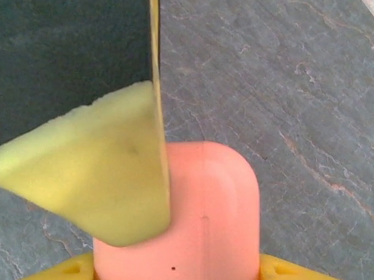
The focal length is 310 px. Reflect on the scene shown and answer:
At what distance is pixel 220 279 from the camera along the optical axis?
7.4 cm

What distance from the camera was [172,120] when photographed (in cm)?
36.0

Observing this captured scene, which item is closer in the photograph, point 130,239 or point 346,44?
point 130,239

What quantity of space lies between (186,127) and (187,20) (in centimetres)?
17.5

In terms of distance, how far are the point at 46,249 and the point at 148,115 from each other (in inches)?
10.43

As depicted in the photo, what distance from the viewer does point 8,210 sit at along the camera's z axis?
27.2 cm

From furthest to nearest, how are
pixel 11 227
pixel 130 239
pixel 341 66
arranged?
pixel 341 66 → pixel 11 227 → pixel 130 239

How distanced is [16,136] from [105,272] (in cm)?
4.3

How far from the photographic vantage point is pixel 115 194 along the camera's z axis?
0.063 metres

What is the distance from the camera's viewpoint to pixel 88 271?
77 millimetres

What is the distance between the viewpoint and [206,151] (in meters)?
0.081

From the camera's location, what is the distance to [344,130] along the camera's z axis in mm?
424

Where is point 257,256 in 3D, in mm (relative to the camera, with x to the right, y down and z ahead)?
(18, 31, 79)

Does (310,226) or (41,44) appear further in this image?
(310,226)

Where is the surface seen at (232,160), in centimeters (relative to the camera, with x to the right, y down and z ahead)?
(1.2, 0.6, 8.0)

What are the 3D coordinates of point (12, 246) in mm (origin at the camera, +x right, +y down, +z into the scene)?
(-155, 94, 261)

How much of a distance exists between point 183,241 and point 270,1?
519 millimetres

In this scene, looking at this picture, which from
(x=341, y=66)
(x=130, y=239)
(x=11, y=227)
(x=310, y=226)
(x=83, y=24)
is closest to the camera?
(x=83, y=24)

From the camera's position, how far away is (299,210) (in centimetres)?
35.1

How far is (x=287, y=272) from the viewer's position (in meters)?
0.078

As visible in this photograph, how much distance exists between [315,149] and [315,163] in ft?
0.064

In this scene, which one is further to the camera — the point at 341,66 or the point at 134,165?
the point at 341,66

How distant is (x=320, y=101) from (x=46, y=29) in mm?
443
